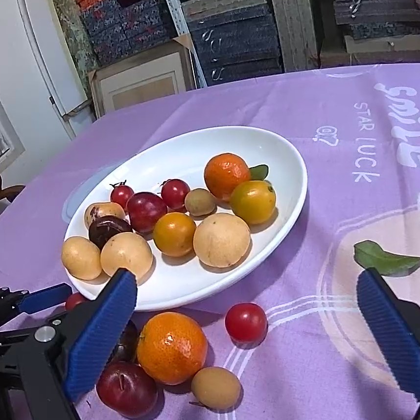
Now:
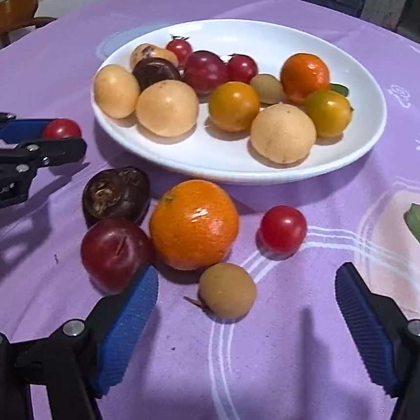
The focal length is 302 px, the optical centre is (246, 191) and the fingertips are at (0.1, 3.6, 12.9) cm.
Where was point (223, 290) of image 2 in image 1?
[208, 390]
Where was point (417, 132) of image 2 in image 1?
[352, 164]
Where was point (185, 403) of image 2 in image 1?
out of view
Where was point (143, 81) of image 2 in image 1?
[100, 241]
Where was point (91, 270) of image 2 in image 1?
[110, 405]
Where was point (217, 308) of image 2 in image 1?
[211, 404]
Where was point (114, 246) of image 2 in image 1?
[118, 384]
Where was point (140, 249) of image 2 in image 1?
[137, 380]
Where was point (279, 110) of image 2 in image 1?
[207, 224]
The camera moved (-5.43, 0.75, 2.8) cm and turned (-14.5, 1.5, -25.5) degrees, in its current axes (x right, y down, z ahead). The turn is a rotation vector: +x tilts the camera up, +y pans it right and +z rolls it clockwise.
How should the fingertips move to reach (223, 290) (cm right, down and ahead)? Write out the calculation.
Match in image 1: (208, 390)
Lens distortion: too large to triangulate
Depth by eye ≈ 13.9 cm
Right of the camera ≈ -1.1 cm
Down from the camera ≈ 4.8 cm
From the fingertips = (right, down, depth) - fingertips = (-1.1, 4.8, 13.9) - (0.1, 3.6, 12.9) = (-1.2, 1.2, 1.0) cm
If I closed now, would that point be between the fingertips? maybe
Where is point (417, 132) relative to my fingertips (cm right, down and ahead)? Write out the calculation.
Match in image 1: (352, 164)
Lens distortion: too large to triangulate
Depth by eye ≈ 27.5 cm
Right of the camera ≈ 17.9 cm
Down from the camera ≈ -6.1 cm
From the fingertips = (right, down, depth) - fingertips = (17.9, -6.1, 27.5) - (0.1, 3.6, 12.9) = (17.8, -9.7, 14.6) cm
If I closed now, would that point be between the fingertips? no
